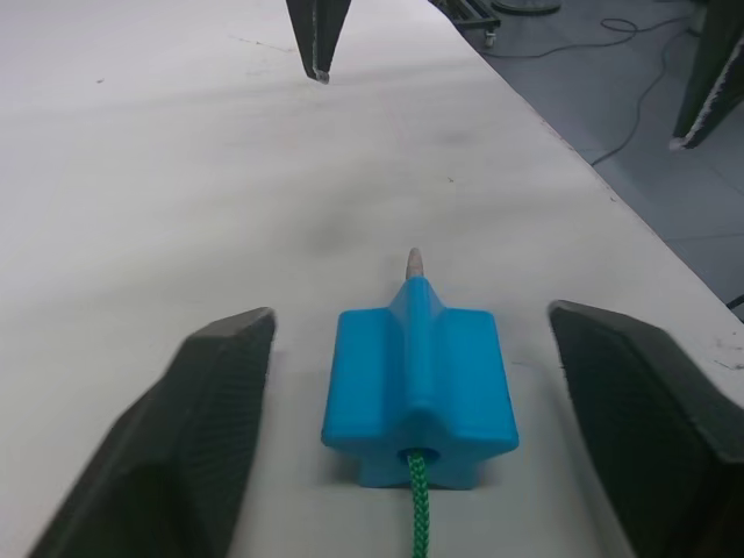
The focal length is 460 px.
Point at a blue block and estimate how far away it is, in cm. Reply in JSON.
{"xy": [419, 388], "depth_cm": 7.2}
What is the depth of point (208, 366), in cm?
7.5
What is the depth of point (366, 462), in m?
0.08
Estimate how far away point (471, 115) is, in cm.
19.6
